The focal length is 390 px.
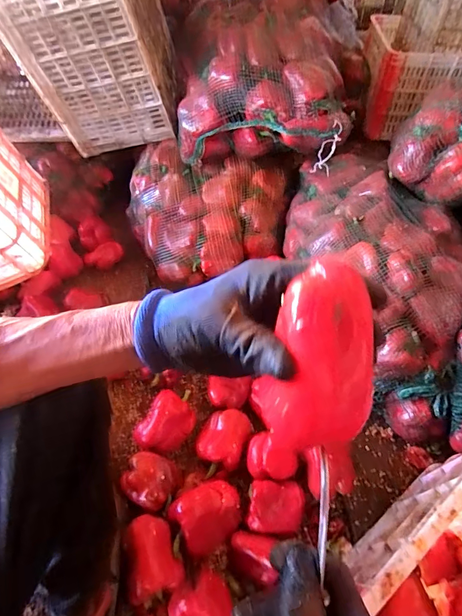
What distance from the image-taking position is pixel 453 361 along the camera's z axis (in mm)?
710

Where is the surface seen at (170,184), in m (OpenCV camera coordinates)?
(-0.163, -0.334, 1.063)

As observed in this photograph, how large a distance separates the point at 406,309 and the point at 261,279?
52.6 centimetres

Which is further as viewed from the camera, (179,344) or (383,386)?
(383,386)

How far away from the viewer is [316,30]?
1.05 m

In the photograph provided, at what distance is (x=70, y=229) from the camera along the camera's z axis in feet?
3.60

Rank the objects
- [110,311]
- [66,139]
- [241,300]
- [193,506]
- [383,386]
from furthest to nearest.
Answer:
[66,139] → [383,386] → [193,506] → [110,311] → [241,300]

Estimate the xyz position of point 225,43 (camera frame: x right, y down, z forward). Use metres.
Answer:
(-0.013, -0.681, 1.003)

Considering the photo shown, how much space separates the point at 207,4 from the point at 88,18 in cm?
37.0

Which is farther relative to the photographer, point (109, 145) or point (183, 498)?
point (109, 145)

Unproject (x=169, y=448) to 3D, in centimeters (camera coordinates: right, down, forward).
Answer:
(-12.0, 27.7, 77.2)

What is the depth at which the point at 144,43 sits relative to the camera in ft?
3.00

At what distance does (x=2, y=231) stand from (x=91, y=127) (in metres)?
0.46

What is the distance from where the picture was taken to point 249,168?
102.5 centimetres

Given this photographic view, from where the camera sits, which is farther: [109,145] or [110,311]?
[109,145]

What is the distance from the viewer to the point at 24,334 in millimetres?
311

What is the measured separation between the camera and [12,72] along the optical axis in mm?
1261

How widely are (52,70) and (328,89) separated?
65.8 centimetres

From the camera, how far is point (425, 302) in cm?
71.7

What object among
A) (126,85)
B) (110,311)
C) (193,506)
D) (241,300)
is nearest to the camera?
(241,300)

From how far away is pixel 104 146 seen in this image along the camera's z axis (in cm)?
117.3

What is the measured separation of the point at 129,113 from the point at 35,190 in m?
0.32

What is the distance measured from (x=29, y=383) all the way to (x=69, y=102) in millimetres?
957
